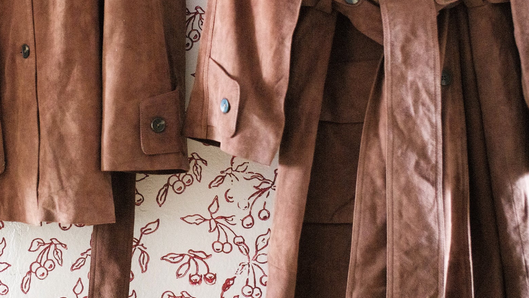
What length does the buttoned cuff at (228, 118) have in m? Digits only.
0.14
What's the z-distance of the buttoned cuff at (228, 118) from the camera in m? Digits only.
1.32
